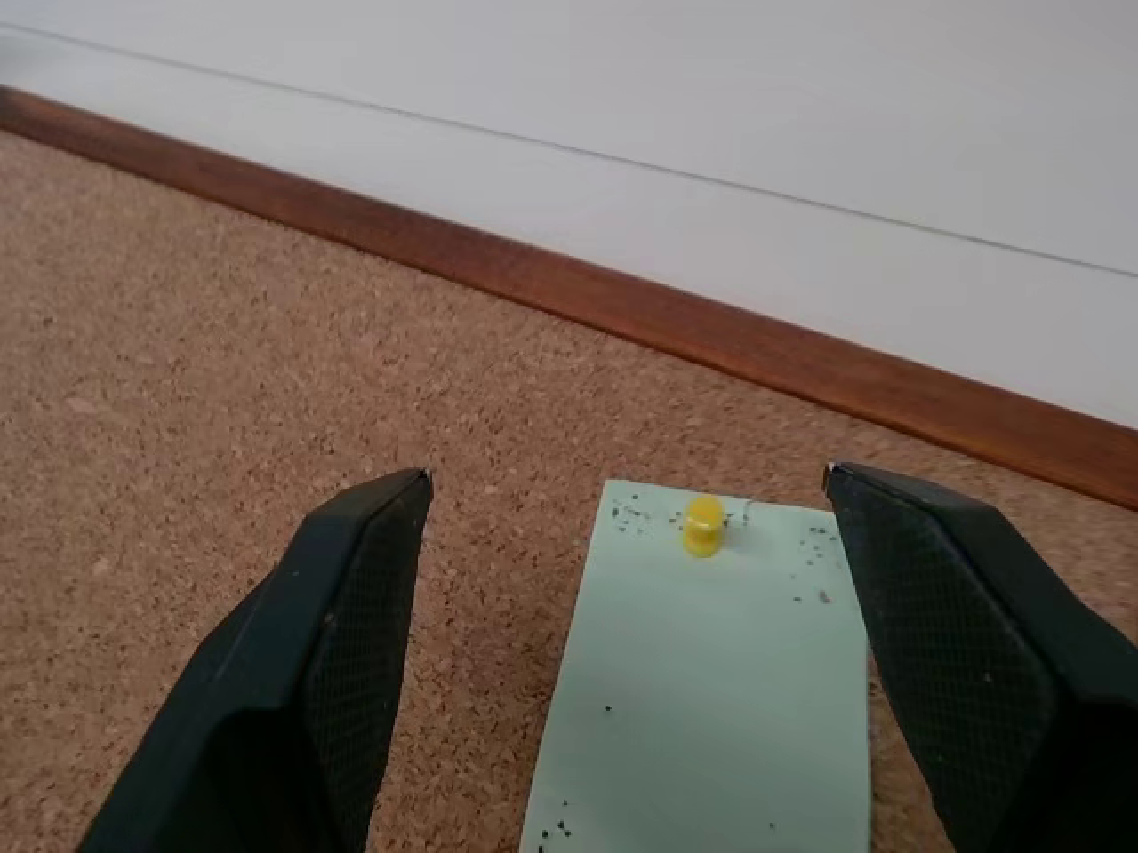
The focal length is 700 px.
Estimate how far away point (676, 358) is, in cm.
15.8
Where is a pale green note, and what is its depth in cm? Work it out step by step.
Position in the image: (705, 727)
Opposite edges: (560, 667), (865, 667)
Size in the image = 865 − 560 = 305 px
Real size ≈ 5.1 cm
Depth = focal length × real size ÷ size in the image = 700 × 5.1 ÷ 305 = 11.7 cm
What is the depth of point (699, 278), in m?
0.189
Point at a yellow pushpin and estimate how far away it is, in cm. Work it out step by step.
Position in the image: (705, 510)
Opposite edges: (704, 494), (704, 557)
Size in the image = 557 − 494 = 63 px
Real size ≈ 1.2 cm
Depth = focal length × real size ÷ size in the image = 700 × 1.2 ÷ 63 = 13.3 cm
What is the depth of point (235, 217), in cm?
19.9
